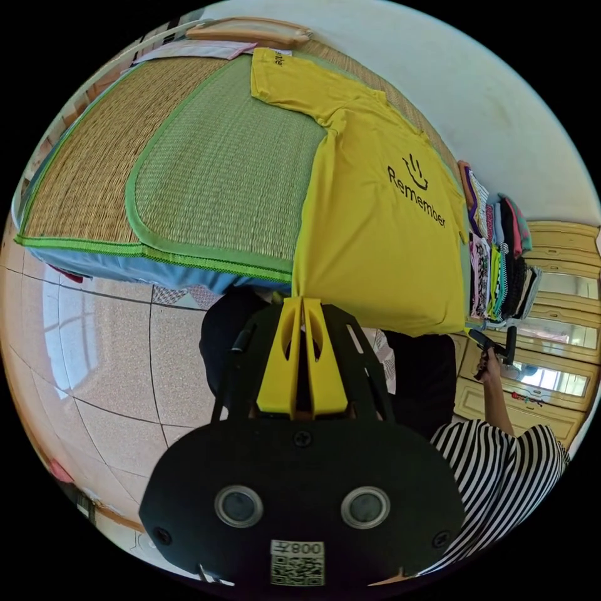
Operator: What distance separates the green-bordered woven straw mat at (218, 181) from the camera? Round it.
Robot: Around 0.23 meters.
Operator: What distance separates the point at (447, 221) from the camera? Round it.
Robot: Around 0.61 meters.
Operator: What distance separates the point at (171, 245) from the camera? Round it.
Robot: Around 0.20 meters.
